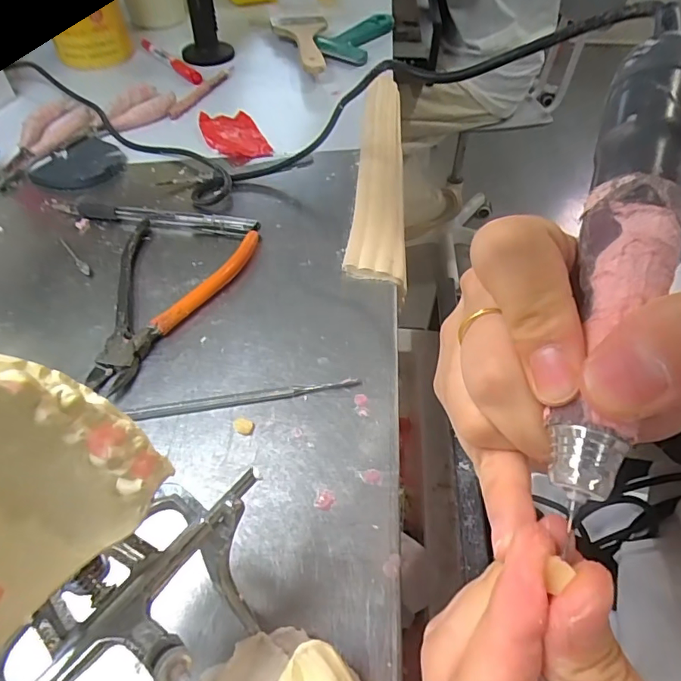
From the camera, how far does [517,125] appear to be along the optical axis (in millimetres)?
1133

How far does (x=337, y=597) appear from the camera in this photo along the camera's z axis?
20.1 cm

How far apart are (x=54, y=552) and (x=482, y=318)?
0.124 meters

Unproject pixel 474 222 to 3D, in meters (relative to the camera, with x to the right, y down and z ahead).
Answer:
(0.447, -0.396, 1.589)

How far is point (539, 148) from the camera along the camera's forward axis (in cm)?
155.2

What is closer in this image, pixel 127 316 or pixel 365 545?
pixel 365 545

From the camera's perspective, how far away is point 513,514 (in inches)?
4.86

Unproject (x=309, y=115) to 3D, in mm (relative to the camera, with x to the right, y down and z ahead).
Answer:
(-31, -229, 485)

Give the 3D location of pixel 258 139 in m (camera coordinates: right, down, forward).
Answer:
(-0.076, -0.185, 0.439)

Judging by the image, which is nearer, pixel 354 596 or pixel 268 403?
pixel 354 596

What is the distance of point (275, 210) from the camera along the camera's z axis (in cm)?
37.0

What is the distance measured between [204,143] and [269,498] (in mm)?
338

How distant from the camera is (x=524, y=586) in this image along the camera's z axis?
10.6cm

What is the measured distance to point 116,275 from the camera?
319 millimetres

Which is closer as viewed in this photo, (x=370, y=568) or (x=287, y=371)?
(x=370, y=568)

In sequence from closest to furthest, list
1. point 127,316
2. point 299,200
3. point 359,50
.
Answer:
point 127,316 < point 299,200 < point 359,50

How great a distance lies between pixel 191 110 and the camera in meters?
0.469

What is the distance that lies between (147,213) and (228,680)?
30.4cm

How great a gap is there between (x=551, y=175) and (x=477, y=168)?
473mm

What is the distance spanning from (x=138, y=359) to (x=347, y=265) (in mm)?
145

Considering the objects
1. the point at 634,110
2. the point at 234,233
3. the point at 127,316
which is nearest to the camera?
the point at 634,110

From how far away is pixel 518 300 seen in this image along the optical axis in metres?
0.119

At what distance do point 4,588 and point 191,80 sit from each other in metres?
0.534
